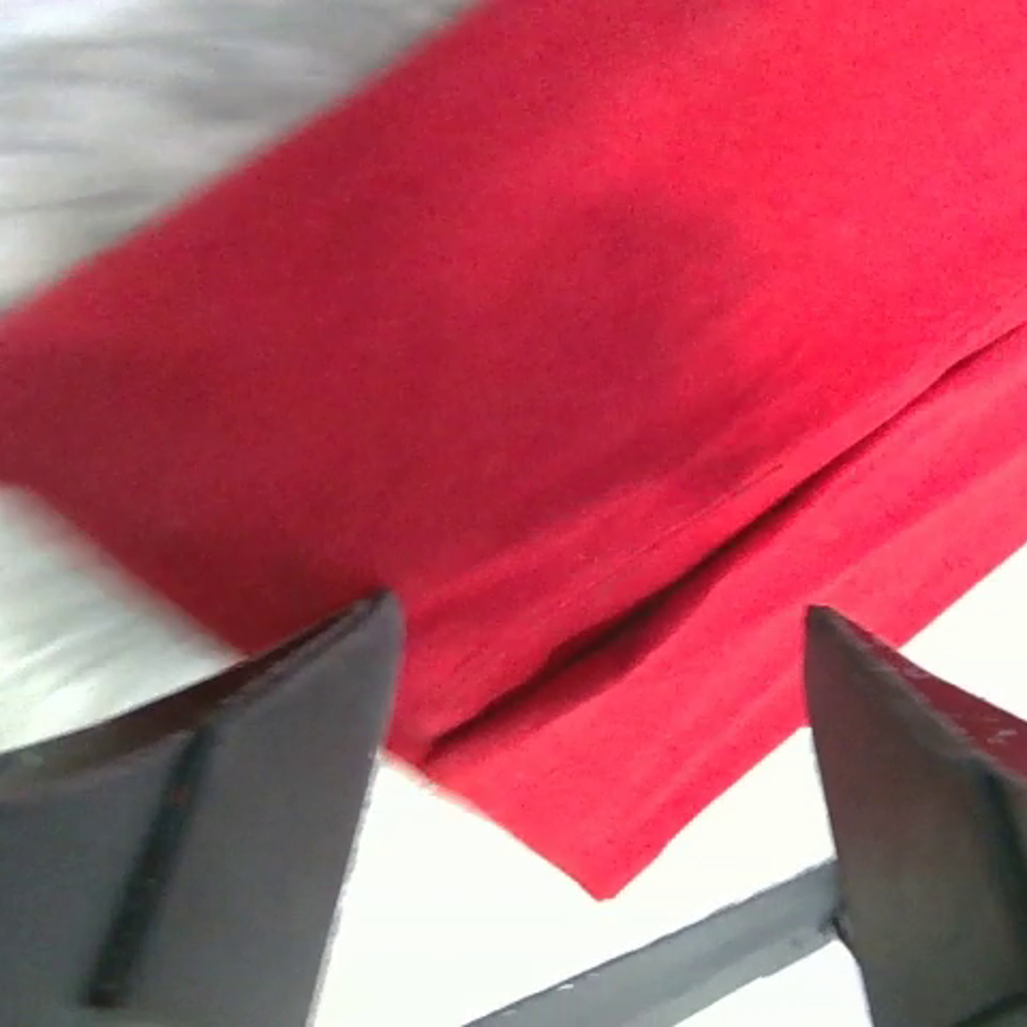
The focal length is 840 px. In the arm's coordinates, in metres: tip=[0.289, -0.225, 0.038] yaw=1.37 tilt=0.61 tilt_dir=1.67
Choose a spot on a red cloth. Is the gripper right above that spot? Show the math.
Red cloth: at (660, 326)
Spot straight below the gripper: (534, 544)
Error right in the picture ≈ 0.028 m
Error up in the picture ≈ 0.039 m
Picture right, in the arm's axes = (cos(yaw), sin(yaw)) = (cos(1.37), sin(1.37)) = (0.199, 0.980)
Picture up, in the arm's axes = (-sin(yaw), cos(yaw)) = (-0.980, 0.199)
Move = error right × picture right + error up × picture up = 0.028 × (0.199, 0.980) + 0.039 × (-0.980, 0.199) = (-0.033, 0.035) m
Target = tip + move = (0.289, -0.225) + (-0.033, 0.035) = (0.256, -0.190) m
Length of the move = √((-0.033)² + 0.035²) = 0.048 m
Lined up (within 0.02 m)? 0.048 ≥ 0.02, so no
